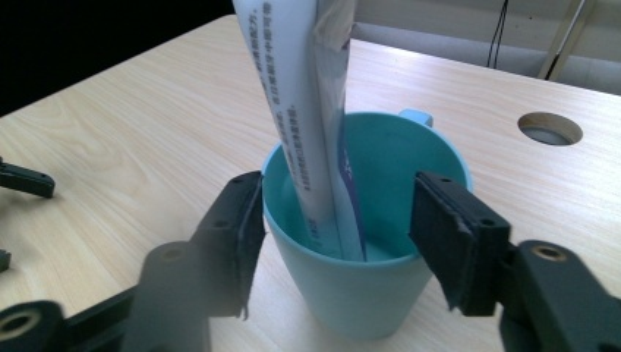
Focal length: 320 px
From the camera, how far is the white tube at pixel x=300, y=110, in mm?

Its depth is about 87 mm.

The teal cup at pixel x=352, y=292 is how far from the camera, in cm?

Roughly 12.2 cm.

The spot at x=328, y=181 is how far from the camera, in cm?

I'd say 10.5 cm.

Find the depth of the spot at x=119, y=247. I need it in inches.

Around 9.7 in.

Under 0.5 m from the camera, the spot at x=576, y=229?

yep

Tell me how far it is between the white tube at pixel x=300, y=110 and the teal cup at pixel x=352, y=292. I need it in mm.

roughly 74 mm

